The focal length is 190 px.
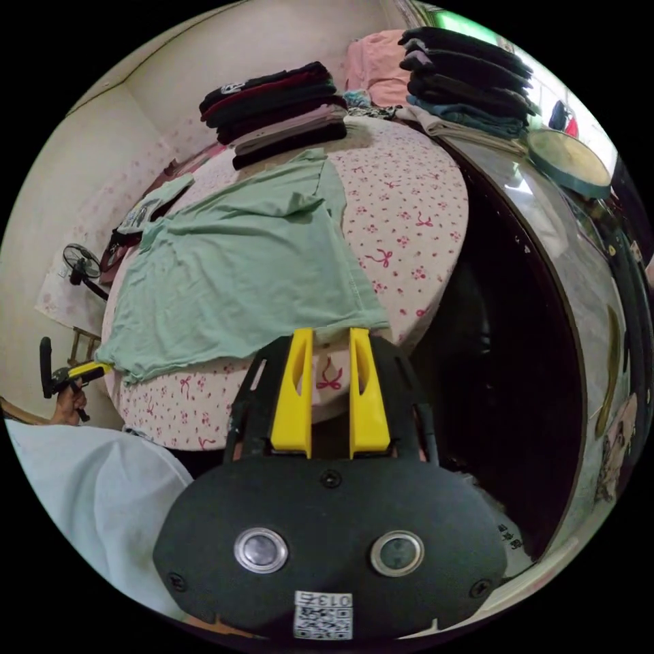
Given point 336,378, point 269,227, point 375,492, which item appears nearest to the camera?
point 375,492

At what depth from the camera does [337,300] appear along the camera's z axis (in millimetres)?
210

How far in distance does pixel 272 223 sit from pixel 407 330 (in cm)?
27.1

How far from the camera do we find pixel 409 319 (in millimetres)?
189

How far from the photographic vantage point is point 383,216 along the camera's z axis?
0.241 meters

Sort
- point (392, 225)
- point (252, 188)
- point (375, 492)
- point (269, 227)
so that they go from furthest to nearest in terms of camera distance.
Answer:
1. point (252, 188)
2. point (269, 227)
3. point (392, 225)
4. point (375, 492)

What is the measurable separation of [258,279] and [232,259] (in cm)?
8.2

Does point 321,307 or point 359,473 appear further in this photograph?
point 321,307

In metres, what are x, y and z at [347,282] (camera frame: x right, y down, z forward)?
(0.022, -0.056, 0.209)

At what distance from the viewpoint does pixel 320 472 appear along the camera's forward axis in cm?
4.6

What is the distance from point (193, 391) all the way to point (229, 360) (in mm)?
80

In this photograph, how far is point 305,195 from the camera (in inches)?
10.63

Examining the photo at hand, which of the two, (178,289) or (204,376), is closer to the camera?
(204,376)

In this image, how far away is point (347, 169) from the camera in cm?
30.5

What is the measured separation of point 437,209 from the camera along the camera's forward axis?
22.8cm

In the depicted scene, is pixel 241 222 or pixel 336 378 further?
pixel 241 222

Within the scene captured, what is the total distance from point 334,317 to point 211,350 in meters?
0.174

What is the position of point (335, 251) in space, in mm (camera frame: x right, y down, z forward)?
(10, -101, 228)

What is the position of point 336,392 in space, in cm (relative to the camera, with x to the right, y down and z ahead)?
(0.9, 5.9, 18.4)

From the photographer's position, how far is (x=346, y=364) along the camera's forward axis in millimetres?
189

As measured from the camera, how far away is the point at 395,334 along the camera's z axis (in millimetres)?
188

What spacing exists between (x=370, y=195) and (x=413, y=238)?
0.121 m

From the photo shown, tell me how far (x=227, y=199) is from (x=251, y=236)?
22.9 cm
